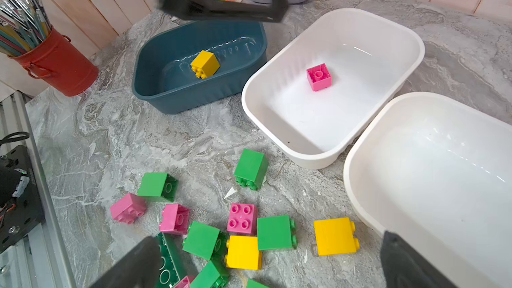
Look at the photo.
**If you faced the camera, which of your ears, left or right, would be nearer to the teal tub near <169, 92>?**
Right

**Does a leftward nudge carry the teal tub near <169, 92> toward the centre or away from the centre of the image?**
Away from the centre

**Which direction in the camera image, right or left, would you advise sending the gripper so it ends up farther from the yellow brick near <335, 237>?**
Left

